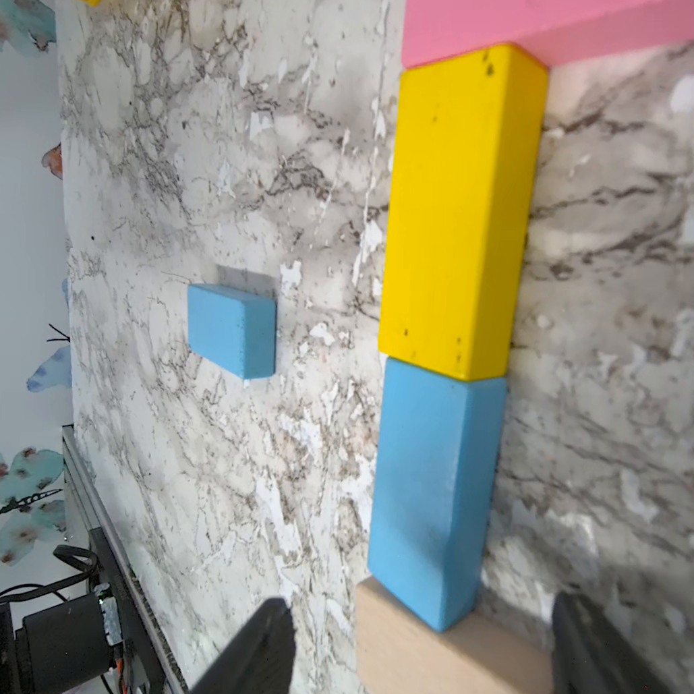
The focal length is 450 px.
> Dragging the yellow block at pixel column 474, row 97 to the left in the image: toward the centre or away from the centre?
toward the centre
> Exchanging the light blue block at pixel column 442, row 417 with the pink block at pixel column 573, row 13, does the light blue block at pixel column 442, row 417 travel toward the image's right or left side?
right
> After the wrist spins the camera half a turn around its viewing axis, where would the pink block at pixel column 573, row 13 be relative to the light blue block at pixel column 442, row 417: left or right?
left
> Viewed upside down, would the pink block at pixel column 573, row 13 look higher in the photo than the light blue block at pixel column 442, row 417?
no
